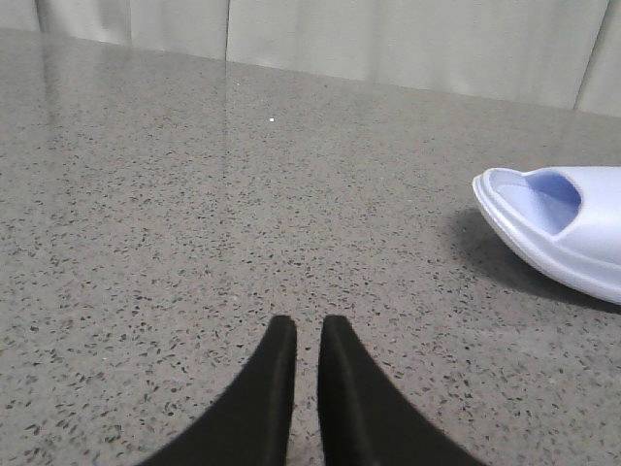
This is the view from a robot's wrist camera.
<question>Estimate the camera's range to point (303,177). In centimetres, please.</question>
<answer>34.4 cm</answer>
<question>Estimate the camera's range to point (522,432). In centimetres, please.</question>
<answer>17.9 cm</answer>
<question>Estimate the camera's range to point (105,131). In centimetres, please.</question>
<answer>37.0 cm</answer>
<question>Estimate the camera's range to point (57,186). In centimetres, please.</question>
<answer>29.0 cm</answer>
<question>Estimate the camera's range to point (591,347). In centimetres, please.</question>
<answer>22.5 cm</answer>
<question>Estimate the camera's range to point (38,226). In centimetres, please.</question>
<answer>25.2 cm</answer>
